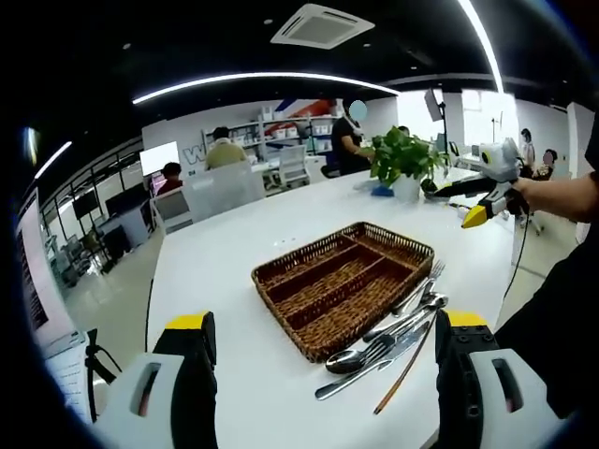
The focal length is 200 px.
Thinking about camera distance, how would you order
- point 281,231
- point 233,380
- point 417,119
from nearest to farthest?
point 233,380, point 281,231, point 417,119

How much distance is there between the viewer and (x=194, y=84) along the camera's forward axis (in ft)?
7.835

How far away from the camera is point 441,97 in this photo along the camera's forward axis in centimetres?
336.8

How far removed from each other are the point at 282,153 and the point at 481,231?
258.1 centimetres

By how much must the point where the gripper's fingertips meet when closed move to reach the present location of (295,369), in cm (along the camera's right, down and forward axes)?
(-3.2, 16.5, 12.5)

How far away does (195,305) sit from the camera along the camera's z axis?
376 mm

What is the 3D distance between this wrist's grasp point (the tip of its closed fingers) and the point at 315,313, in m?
0.233

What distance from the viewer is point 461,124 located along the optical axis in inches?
129.62

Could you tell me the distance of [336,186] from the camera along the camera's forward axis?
46.90 inches

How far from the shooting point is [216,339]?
299 mm

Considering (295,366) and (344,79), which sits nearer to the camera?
(295,366)

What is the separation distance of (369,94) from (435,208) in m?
5.685

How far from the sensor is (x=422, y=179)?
818mm

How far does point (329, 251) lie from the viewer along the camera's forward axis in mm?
527

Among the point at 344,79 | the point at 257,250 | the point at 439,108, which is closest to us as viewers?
the point at 257,250

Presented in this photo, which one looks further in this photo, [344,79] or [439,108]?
[344,79]

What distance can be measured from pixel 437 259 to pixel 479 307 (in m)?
0.184

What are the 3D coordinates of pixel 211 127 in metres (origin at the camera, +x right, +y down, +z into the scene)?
(-2.358, -2.280, 3.511)

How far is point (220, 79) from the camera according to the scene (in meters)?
2.573

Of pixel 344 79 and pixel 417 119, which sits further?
pixel 417 119

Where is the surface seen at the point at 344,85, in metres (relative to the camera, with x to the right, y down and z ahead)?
(0.723, -3.860, 4.219)

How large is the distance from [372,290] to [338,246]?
7.20 inches

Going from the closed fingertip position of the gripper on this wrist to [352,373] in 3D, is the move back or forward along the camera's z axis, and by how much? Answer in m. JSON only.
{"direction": "forward", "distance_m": 0.108}

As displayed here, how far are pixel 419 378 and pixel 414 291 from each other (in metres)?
0.193

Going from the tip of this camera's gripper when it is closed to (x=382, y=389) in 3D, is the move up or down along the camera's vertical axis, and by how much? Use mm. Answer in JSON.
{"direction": "down", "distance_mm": 175}

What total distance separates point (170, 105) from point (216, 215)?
4126mm

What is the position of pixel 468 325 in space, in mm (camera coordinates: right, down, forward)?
(79, 50, 72)
